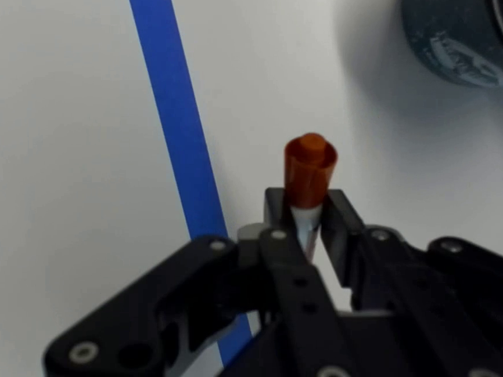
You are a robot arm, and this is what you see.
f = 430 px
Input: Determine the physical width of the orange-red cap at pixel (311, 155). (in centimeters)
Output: 1.6 centimeters
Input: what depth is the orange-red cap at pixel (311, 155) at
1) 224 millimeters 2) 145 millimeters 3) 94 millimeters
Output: 2
